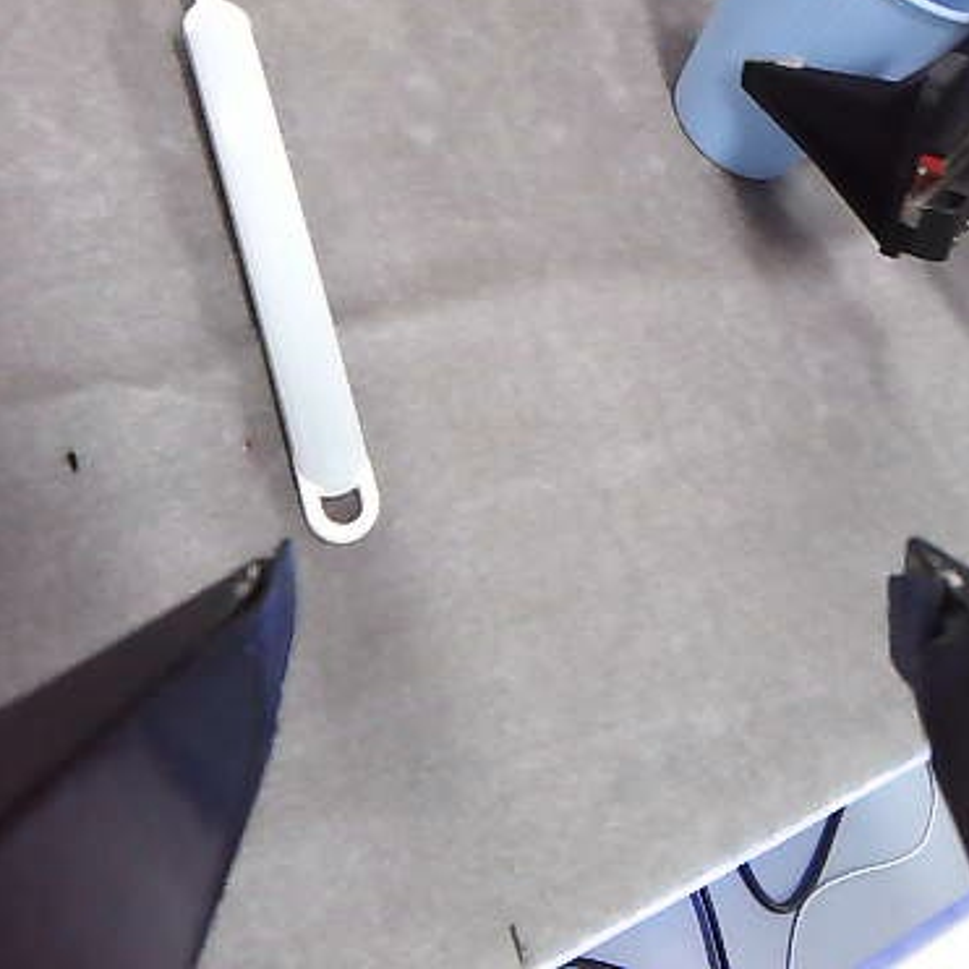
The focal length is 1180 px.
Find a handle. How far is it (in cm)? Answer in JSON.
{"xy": [283, 275], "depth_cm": 32.8}
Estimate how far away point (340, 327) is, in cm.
34.2
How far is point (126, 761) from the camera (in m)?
0.093
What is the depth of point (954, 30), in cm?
36.5
